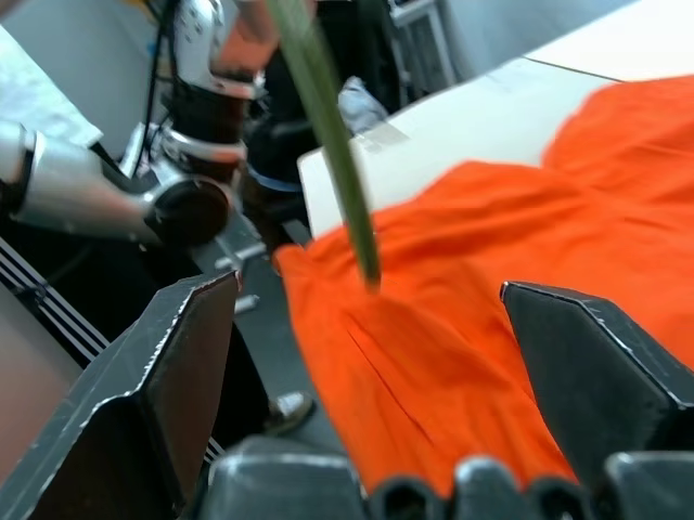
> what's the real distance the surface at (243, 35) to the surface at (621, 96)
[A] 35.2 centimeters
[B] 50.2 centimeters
A
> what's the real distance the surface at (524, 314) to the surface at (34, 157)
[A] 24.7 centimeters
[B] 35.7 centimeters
B
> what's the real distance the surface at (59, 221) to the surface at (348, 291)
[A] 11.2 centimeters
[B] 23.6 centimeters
B
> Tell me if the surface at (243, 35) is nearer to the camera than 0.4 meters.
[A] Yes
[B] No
A
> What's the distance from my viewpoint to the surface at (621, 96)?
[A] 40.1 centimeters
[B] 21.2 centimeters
A
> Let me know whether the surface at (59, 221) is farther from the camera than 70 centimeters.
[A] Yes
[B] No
B
